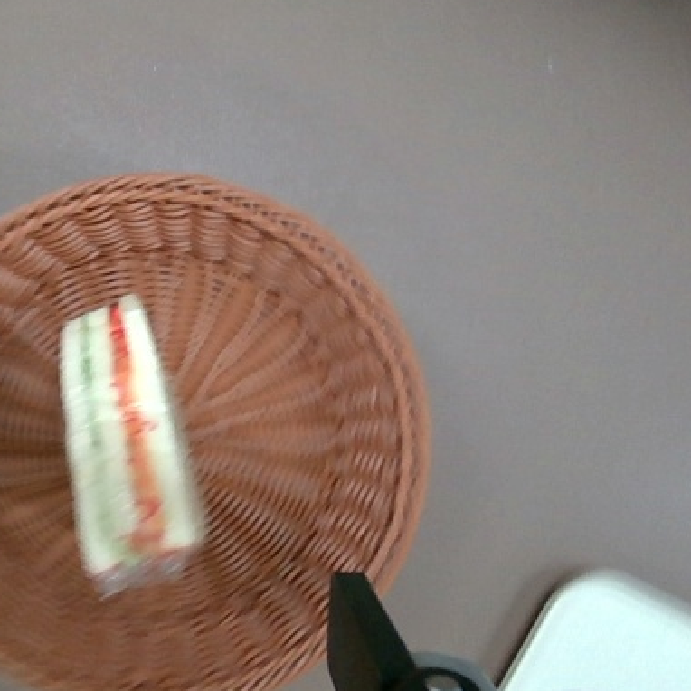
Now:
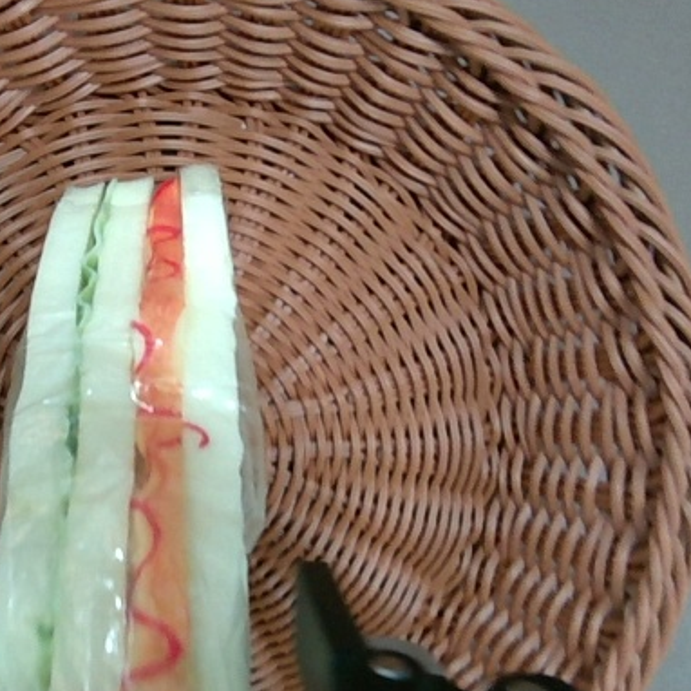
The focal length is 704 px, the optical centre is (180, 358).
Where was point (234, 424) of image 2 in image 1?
[166, 416]
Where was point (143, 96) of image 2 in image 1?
[92, 263]
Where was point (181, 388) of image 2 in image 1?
[139, 407]
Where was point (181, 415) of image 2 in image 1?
[140, 418]
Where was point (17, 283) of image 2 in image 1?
[51, 375]
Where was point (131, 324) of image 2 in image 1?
[111, 384]
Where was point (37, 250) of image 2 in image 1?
[57, 355]
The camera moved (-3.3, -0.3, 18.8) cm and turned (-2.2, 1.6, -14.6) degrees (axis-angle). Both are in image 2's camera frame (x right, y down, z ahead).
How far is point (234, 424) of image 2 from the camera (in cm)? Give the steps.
Same point in image 1: (166, 416)
Lens distortion: small
With the camera's turn undone = (166, 416) rotated by (2.2, -1.6, 14.6) degrees = (136, 381)
Parallax in x = 136 − 234 = -98 px
Pixels from centre = 136 − 180 = -44 px
Depth = (focal length × move right − pixels from centre × move ahead) / parallax = (704 × (-3.3) − (-44) × 18.8) / (-98) = (-2323.2 − (-827.2)) / (-98) = -1496 / (-98) = 15.3 cm
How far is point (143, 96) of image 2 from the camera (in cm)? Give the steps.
Same point in image 1: (92, 263)
Lens distortion: small
With the camera's turn undone = (92, 263) rotated by (2.2, -1.6, 14.6) degrees = (102, 213)
Parallax in y = 213 − 96 = 117 px
Pixels from centre = 213 − 358 = -145 px
Depth = (focal length × move down − pixels from centre × move ahead) / parallax = (704 × (-0.3) − (-145) × 18.8) / 117 = (-211.2 − (-2726)) / 117 = 2514.8 / 117 = 21.5 cm
